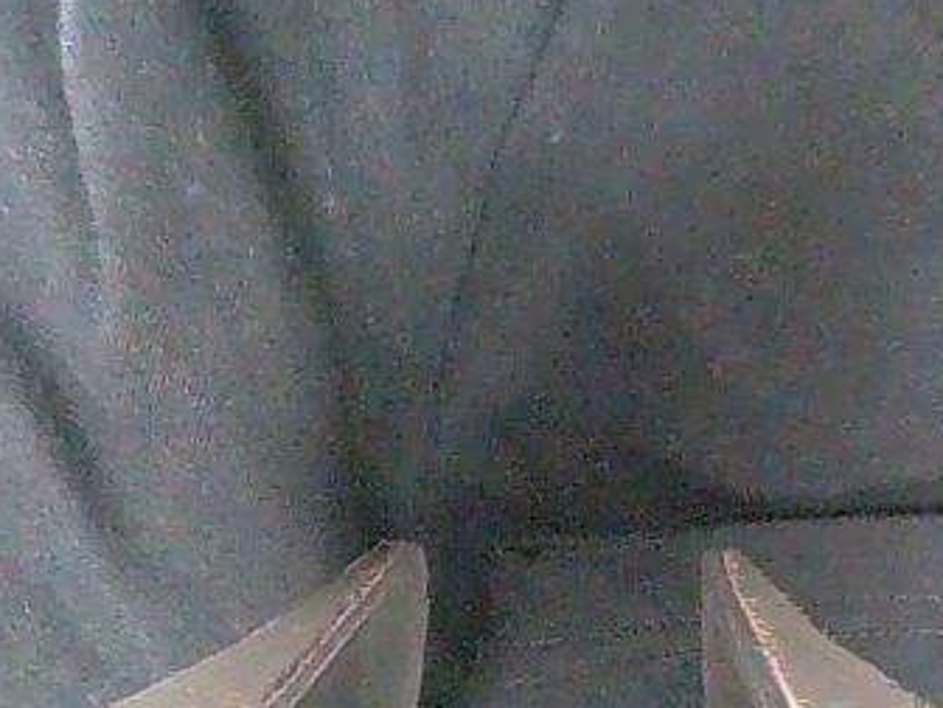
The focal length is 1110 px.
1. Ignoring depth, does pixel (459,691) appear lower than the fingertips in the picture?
yes
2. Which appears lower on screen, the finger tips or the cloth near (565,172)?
the finger tips
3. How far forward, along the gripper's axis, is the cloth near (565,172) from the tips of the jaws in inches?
approx. 1.2 inches
